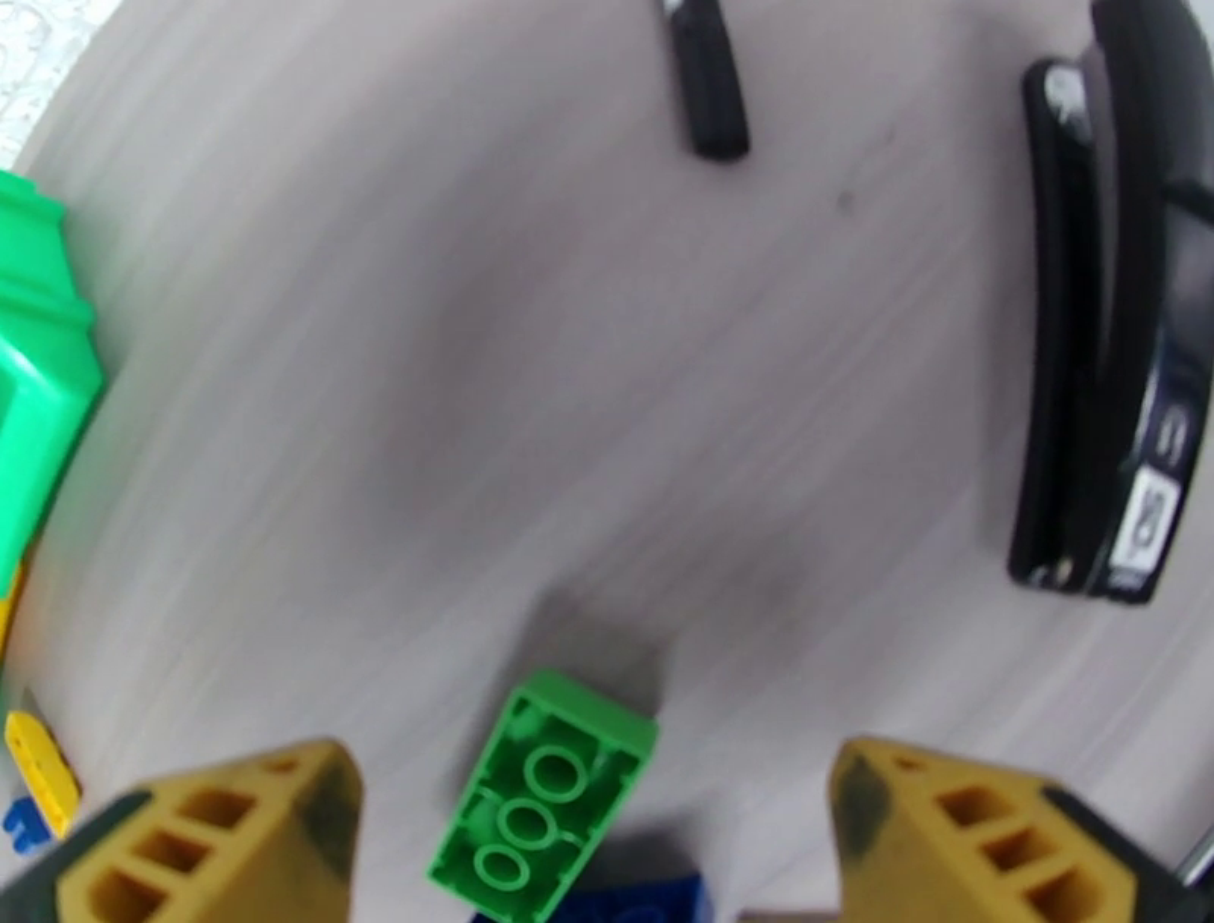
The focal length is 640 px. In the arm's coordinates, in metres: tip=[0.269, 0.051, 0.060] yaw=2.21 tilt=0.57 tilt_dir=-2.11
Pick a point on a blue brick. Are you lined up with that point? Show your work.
Blue brick: pixel (645, 899)
Going straight down, the gripper lands at: (666, 688)
Error right in the image: about -0.003 m
Error up in the image: about -0.059 m
Image right, in the arm's axes = (cos(yaw), sin(yaw)) = (cos(2.21), sin(2.21)) = (-0.597, 0.803)
Image up, in the arm's axes = (-sin(yaw), cos(yaw)) = (-0.803, -0.597)
Move = error right * image right + error up * image up = -0.003 * (-0.597, 0.803) + (-0.059) * (-0.803, -0.597) = (0.049, 0.033) m
Target = tip + move = (0.269, 0.051) + (0.049, 0.033) = (0.318, 0.084) m
Distance to move = sqrt(0.049^2 + 0.033^2) = 0.059 m
Lined up (within 0.02 m)? 0.059 >= 0.02, so no
